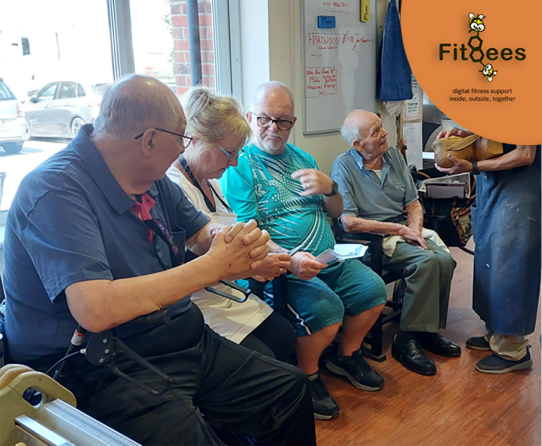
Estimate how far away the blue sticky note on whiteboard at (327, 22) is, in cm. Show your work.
Edge pixels: (317, 22), (335, 22)
Physical span ≈ 9.8 cm
Apparent span = 335 - 317 = 18 px
Focal length ≈ 530 px
Distance = focal length × physical span / apparent span = 530 × 9.8 / 18 = 288.6 cm
